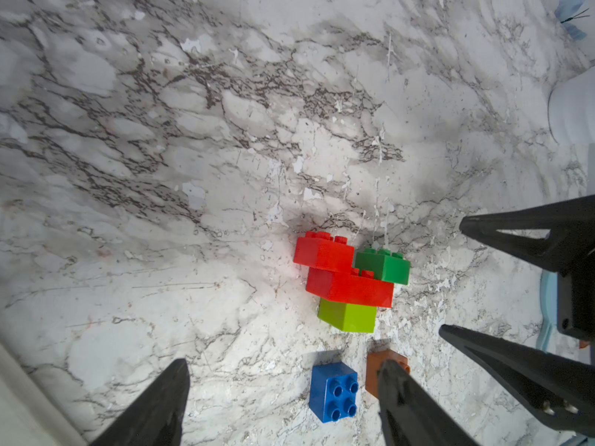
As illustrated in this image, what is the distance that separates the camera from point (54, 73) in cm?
12.4

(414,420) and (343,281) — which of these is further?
(343,281)

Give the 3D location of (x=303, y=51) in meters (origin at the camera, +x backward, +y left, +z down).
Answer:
(-0.202, -0.004, -0.128)

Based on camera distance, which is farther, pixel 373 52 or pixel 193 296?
pixel 373 52

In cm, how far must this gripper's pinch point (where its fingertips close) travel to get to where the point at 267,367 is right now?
10.3

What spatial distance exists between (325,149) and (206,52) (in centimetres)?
10.7

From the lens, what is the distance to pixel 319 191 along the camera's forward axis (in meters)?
0.208

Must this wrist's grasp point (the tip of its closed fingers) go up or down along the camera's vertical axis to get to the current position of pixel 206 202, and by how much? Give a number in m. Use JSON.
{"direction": "up", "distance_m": 0.065}

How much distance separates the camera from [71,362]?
12.5 centimetres

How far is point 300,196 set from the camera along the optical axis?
199mm

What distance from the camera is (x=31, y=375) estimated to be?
4.62 inches

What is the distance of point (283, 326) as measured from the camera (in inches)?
7.48

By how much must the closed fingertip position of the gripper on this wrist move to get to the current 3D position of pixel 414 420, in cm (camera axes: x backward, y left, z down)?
(2.8, -3.6, -0.4)

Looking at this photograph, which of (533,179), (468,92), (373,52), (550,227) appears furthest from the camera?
(533,179)

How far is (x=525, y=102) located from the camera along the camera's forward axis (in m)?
0.406

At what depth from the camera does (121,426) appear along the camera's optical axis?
0.060 m

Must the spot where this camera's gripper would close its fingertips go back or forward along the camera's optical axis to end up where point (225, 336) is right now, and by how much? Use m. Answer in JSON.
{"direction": "forward", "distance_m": 0.073}

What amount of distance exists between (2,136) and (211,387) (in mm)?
173

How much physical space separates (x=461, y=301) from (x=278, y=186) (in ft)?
0.887

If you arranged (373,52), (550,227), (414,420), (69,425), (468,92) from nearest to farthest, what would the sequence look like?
(414,420) < (69,425) < (550,227) < (373,52) < (468,92)

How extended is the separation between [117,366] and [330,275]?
13.9 centimetres

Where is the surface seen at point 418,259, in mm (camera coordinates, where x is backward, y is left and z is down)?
(-272, -126, 37)

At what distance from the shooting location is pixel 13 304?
0.375 ft

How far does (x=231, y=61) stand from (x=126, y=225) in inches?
4.84

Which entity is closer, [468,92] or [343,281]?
[343,281]

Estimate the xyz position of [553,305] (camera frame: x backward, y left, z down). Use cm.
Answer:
(-43.4, -41.6, 12.7)

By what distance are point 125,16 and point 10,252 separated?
0.135m
